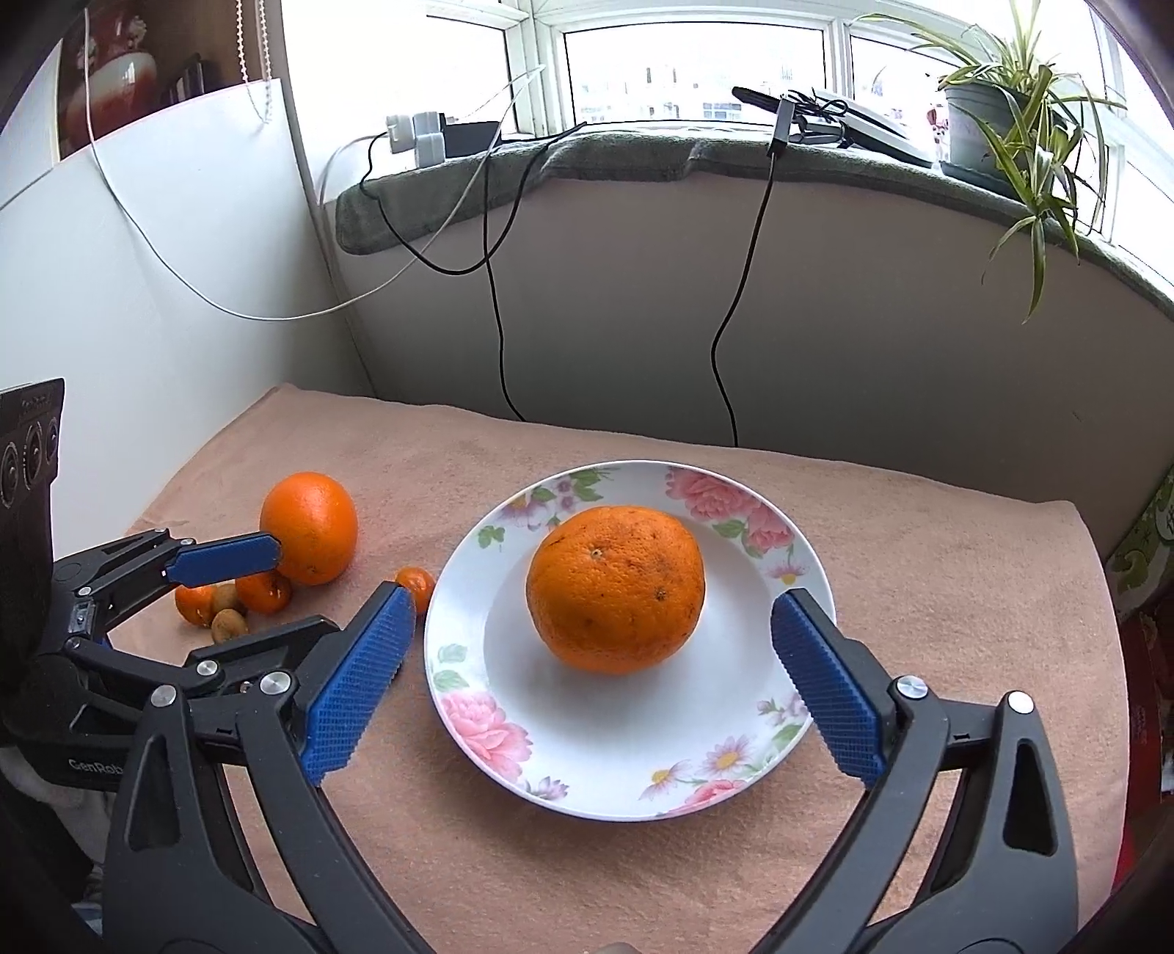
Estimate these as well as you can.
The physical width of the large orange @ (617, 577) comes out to 7.1 cm.
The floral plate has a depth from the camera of 15.6 cm.
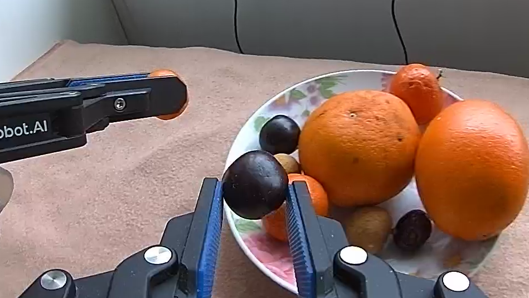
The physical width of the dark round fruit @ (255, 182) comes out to 2.3 cm.
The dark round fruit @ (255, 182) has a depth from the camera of 11.5 cm.
